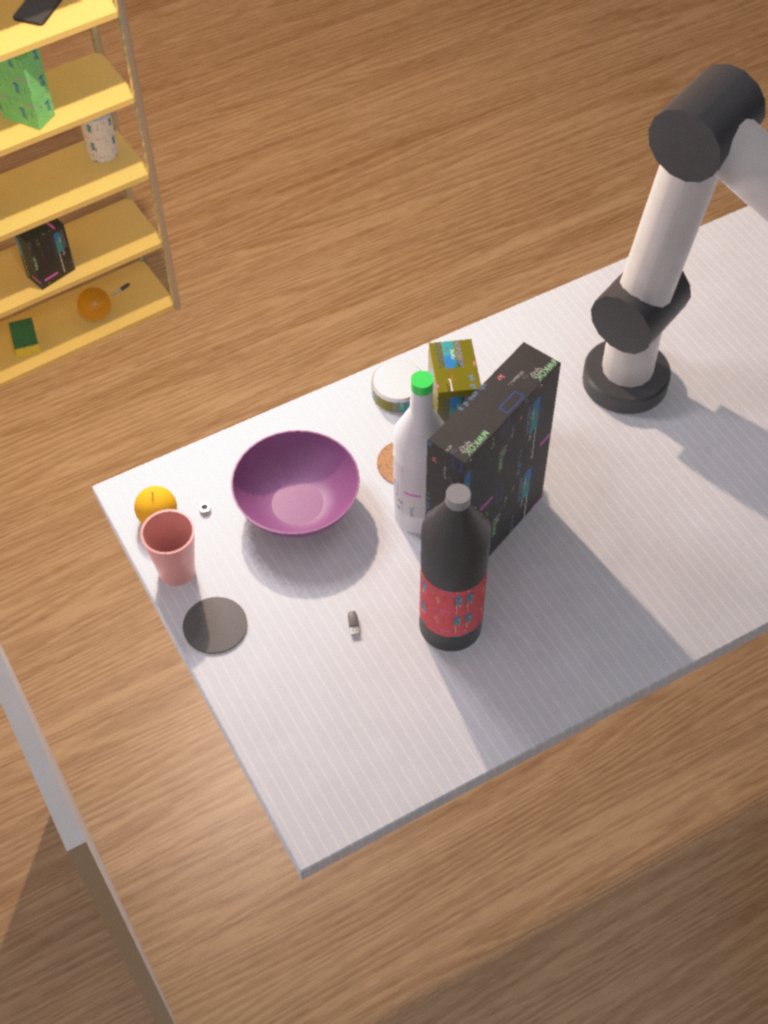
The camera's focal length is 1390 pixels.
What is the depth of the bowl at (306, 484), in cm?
202.0
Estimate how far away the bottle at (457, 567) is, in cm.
178.4
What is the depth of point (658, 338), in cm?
207.1
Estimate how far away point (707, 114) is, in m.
1.68
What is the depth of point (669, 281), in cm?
194.9
